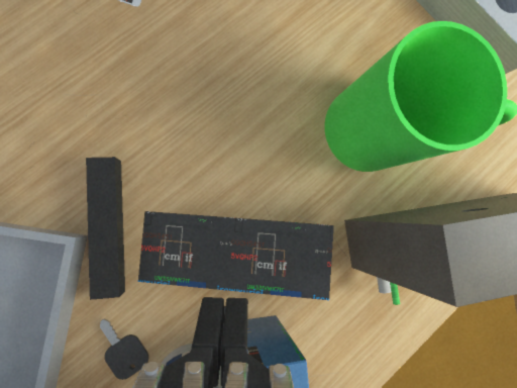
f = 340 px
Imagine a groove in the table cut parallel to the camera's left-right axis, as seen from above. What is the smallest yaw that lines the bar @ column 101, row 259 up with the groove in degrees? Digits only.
87
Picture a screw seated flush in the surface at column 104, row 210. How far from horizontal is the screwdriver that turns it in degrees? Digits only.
90
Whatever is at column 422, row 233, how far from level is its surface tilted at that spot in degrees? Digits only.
90
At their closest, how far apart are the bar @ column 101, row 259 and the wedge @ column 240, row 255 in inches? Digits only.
0.4
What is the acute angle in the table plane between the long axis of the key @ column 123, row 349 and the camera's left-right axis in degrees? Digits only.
57
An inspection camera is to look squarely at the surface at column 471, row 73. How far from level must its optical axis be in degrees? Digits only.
0
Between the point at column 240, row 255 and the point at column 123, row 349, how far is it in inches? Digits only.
4.3
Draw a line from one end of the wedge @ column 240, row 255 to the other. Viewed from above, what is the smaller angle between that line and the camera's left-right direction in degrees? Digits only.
4
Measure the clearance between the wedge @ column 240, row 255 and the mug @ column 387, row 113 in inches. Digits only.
2.1
